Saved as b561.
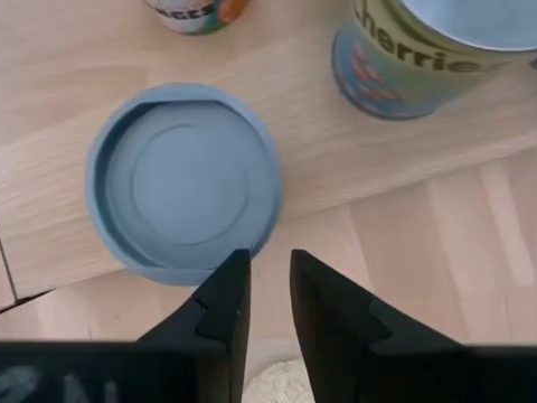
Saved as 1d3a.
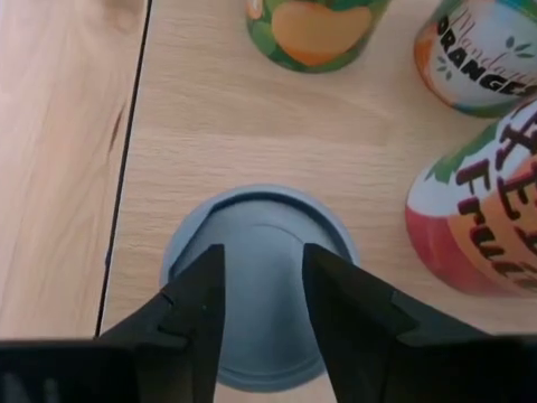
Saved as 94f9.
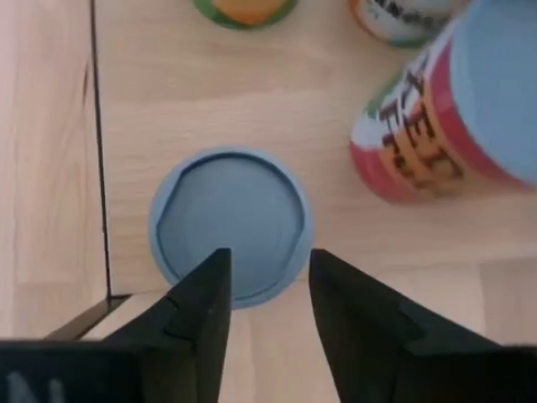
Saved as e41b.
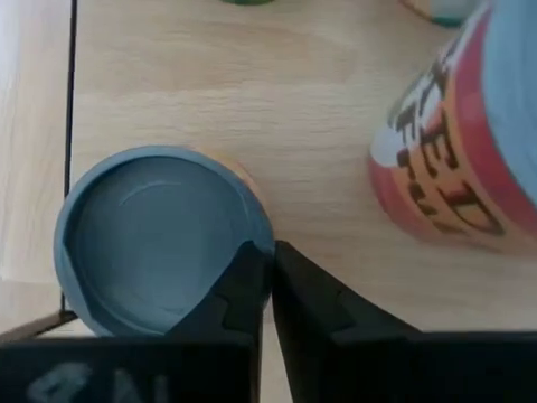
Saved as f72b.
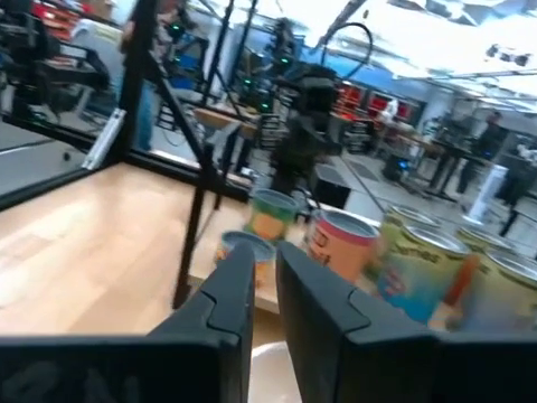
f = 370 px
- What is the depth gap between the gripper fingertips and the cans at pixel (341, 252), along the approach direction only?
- 24.1 cm
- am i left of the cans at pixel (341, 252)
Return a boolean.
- true
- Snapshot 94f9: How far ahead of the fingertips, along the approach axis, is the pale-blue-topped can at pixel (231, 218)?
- 4.0 cm
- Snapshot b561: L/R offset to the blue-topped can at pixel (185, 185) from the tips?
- 2.7 cm left
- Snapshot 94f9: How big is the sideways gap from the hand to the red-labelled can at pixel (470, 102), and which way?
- 5.5 cm right
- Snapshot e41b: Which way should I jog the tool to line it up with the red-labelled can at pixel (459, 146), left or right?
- right
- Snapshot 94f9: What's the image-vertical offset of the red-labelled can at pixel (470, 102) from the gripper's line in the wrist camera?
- 4.6 cm up
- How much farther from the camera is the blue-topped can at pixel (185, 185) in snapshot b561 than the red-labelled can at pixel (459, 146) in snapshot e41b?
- 5.6 cm
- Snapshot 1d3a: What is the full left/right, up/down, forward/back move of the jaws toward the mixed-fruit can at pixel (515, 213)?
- 6.5 cm right, 1.8 cm up, 0.5 cm back
